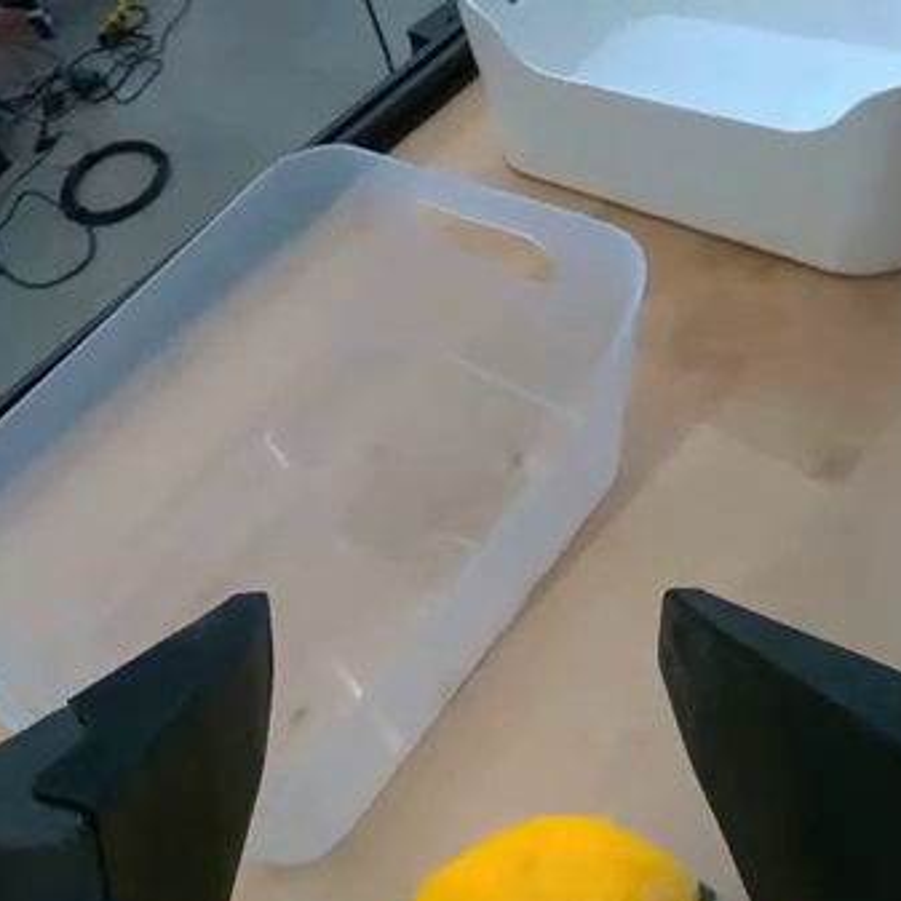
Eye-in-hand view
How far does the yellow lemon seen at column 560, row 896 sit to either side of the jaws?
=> 28 millimetres right
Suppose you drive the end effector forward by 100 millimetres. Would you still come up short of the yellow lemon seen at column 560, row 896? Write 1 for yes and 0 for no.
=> 0
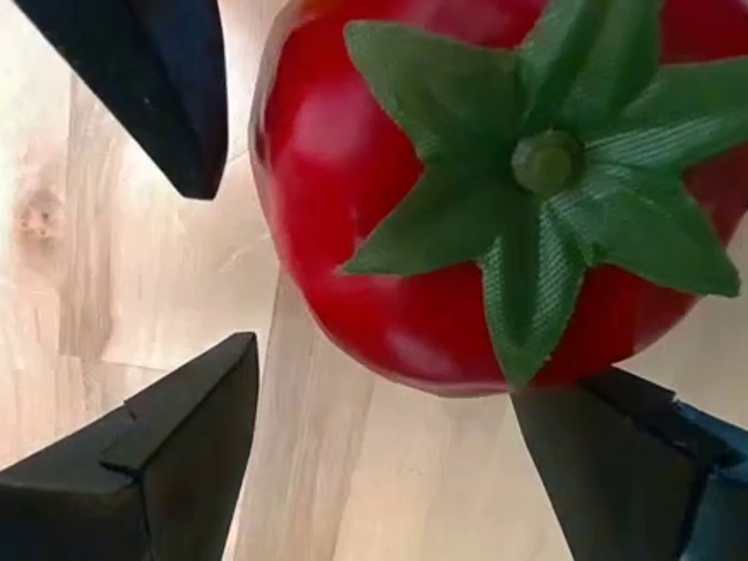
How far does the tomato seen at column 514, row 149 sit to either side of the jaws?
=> 8 millimetres right
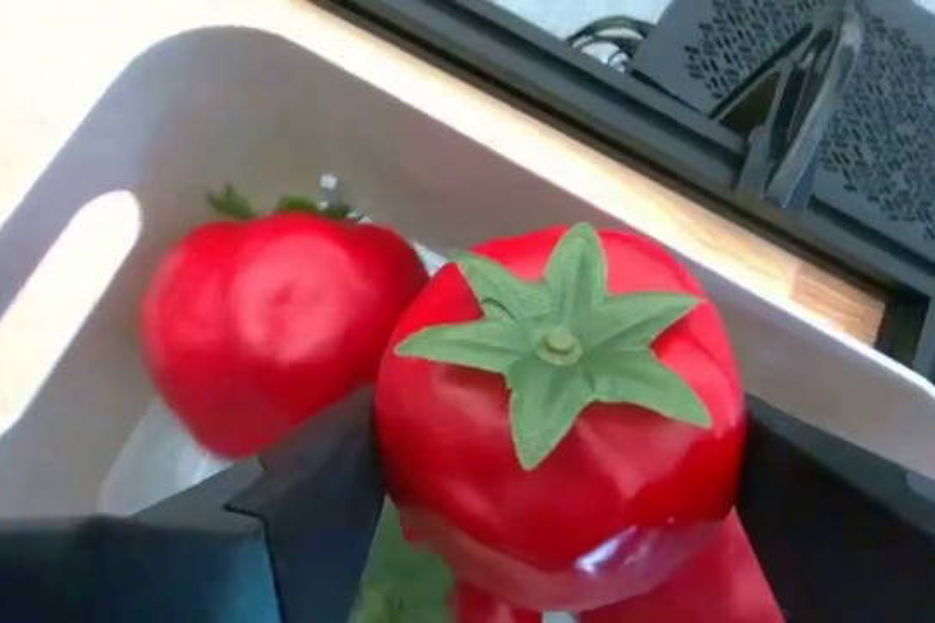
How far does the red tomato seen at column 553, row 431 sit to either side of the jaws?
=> 5 millimetres left
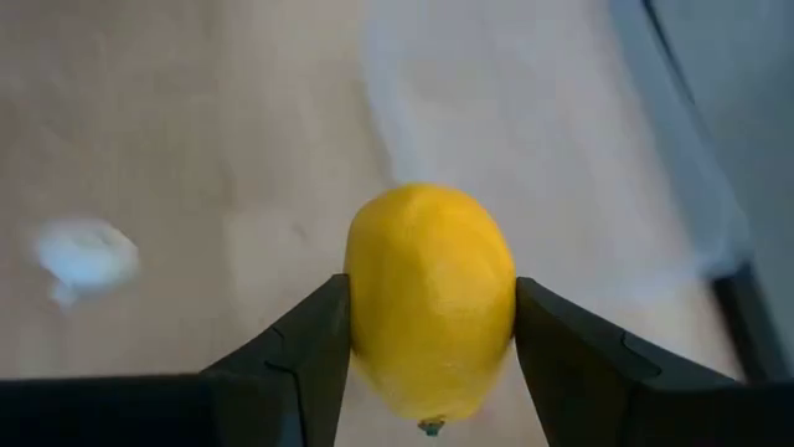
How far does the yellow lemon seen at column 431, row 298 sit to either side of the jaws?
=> 4 millimetres left
